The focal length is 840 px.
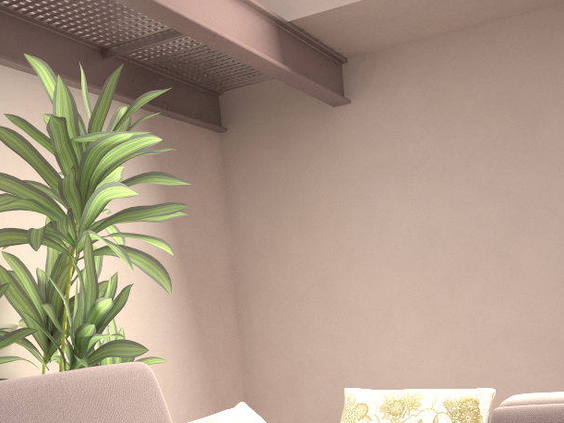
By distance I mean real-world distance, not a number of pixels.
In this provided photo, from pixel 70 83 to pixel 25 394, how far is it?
2.03 metres

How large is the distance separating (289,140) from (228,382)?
4.18 feet

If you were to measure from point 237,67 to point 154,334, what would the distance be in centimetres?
135

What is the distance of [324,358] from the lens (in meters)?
4.34

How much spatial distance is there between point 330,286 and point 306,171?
1.95ft

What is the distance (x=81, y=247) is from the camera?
98.7 inches

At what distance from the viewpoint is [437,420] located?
2.49m

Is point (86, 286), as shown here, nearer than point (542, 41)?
Yes

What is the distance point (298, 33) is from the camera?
12.8ft

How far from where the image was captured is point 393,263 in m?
4.23

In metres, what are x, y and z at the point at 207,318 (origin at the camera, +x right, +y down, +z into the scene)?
(-0.38, 0.53, 4.27)

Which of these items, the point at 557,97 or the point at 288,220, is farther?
the point at 288,220

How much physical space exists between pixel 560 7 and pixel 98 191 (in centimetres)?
247

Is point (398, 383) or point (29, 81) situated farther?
point (398, 383)

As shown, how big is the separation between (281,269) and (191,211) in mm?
568

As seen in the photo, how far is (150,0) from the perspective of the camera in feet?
9.28

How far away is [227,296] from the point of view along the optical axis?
450cm

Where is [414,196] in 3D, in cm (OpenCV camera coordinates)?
(63, -6, 422)

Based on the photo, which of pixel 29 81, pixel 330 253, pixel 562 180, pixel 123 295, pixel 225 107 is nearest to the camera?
pixel 123 295

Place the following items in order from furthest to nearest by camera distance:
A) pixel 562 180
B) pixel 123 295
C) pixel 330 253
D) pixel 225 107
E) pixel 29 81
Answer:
pixel 225 107, pixel 330 253, pixel 562 180, pixel 29 81, pixel 123 295

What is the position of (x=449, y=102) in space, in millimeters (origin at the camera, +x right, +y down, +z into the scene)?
(770, -475, 4188)

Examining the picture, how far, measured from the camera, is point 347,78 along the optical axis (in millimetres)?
4415

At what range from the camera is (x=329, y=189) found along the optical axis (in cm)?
441
